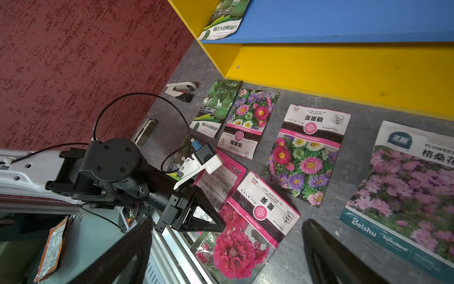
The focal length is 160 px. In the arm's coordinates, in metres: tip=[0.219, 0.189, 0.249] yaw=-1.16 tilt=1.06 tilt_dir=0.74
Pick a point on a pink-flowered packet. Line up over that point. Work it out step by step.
Pink-flowered packet: at (405, 191)
Going straight down, the gripper lands at: (293, 232)
Error right in the image ~ 0.157 m
Error up in the image ~ 0.046 m
Image right, in the arm's axes = (cos(yaw), sin(yaw)) = (cos(-1.16), sin(-1.16)) = (0.399, -0.917)
Image up, in the arm's axes = (-sin(yaw), cos(yaw)) = (0.917, 0.399)
Move = error right * image right + error up * image up = 0.157 * (0.399, -0.917) + 0.046 * (0.917, 0.399) = (0.105, -0.126) m
Goal = tip + move = (0.219, 0.189) + (0.105, -0.126) = (0.324, 0.063) m
Length of the move = sqrt(0.105**2 + (-0.126)**2) = 0.164 m
Lined up before moving (within 0.02 m)? 0.164 >= 0.02, so no
